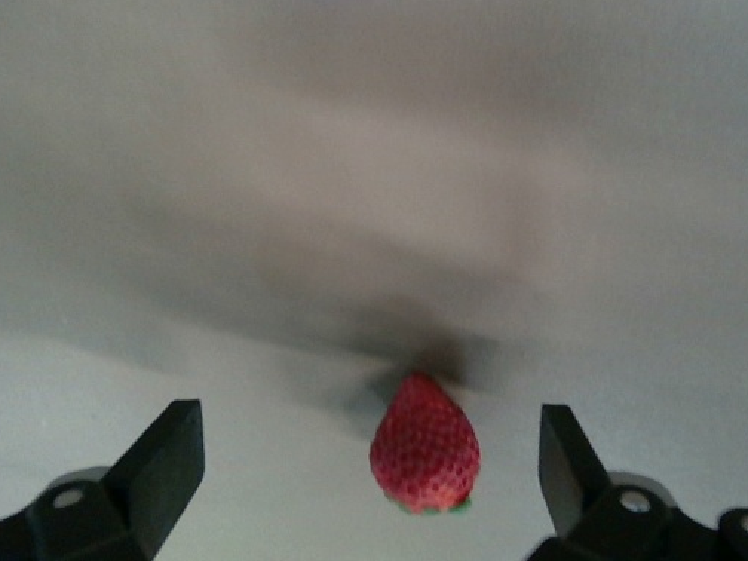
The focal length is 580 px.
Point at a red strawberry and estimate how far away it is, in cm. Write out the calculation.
Pixel: (426, 450)
Edge pixels: (403, 505), (453, 404)
Size in the image = sqrt((453 - 403)**2 + (505 - 404)**2) = 113 px
True size ~ 3.0 cm
Depth = focal length * true size / size in the image = 580 * 3.0 / 113 = 15.4 cm
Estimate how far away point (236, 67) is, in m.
0.125
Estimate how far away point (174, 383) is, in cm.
18.1
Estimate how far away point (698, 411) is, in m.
0.172
